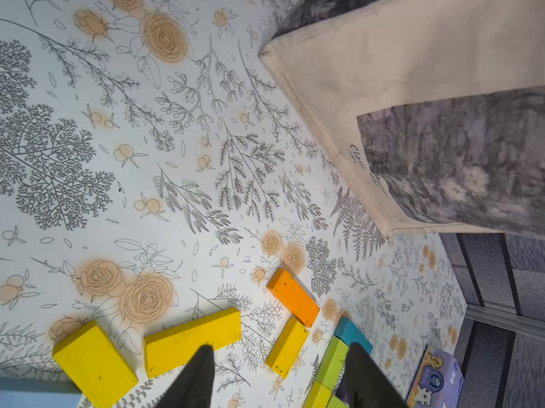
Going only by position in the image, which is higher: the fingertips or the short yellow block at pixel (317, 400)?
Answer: the fingertips
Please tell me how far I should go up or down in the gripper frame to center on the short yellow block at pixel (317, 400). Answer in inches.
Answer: down: 11.3 inches
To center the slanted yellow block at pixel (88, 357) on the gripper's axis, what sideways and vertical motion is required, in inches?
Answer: left: 5.5 inches, down: 3.6 inches
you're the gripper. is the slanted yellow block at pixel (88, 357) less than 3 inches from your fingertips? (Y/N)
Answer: N
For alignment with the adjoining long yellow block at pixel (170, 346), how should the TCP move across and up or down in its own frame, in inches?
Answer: left: 3.7 inches, down: 4.6 inches
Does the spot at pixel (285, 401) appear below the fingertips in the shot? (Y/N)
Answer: Y
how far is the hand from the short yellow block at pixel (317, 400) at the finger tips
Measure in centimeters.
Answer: roughly 32.6 centimeters
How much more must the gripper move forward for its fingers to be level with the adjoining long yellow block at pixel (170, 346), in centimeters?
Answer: roughly 9.2 centimeters
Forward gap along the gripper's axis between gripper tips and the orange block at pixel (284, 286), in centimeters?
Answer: roughly 17.7 centimeters
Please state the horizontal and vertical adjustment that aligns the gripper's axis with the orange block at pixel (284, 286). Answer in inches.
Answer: right: 0.4 inches, down: 5.1 inches
